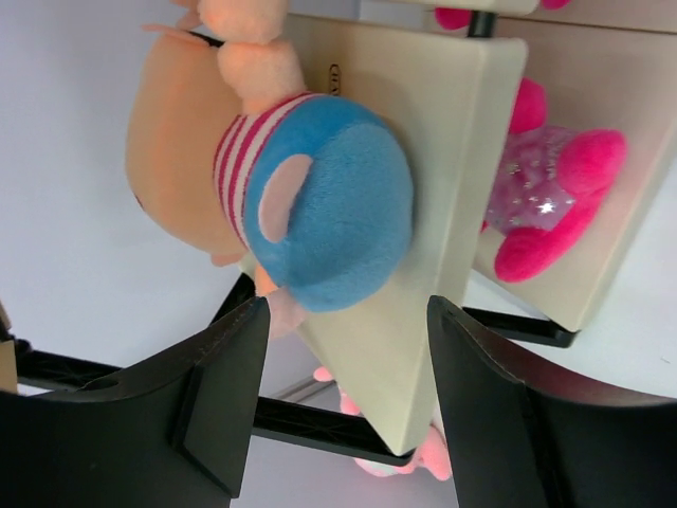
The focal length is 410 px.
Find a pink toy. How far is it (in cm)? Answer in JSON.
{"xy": [557, 171], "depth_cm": 26.6}
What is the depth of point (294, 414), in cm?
29.2
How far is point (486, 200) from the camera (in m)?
0.167
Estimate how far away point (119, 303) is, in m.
0.518
